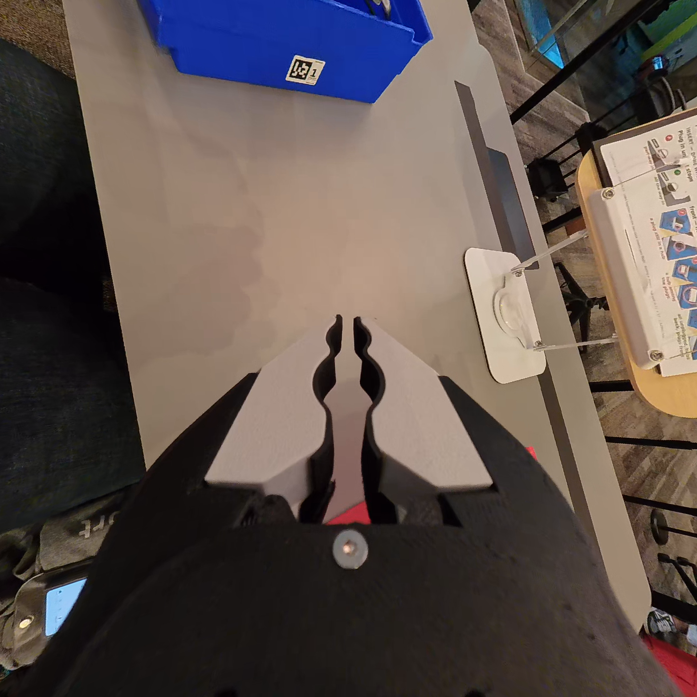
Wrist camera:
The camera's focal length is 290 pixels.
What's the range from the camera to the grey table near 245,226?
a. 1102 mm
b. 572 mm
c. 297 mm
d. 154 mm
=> c
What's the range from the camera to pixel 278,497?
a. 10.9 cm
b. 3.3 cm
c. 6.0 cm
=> c
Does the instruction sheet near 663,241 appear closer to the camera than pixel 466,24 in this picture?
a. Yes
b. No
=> a
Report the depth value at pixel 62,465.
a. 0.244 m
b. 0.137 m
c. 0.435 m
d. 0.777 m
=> a
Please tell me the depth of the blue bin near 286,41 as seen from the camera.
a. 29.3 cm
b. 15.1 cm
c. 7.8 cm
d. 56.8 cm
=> a
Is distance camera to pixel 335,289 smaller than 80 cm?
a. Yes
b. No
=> a
